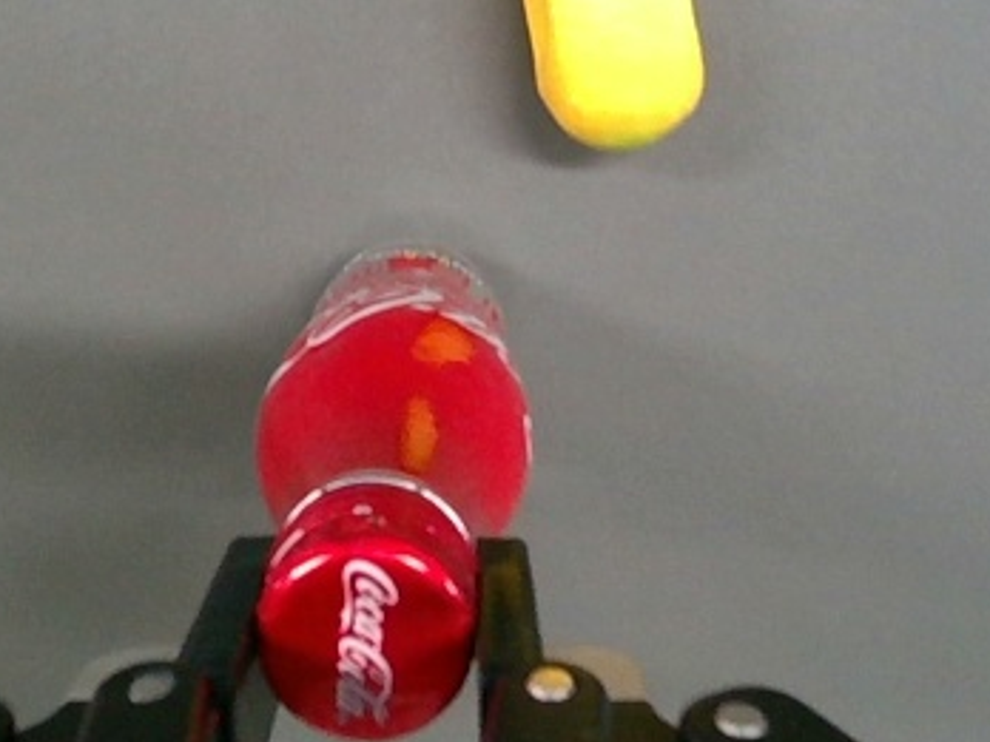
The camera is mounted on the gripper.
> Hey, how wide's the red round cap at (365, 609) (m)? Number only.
0.026
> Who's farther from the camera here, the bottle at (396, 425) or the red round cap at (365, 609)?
bottle
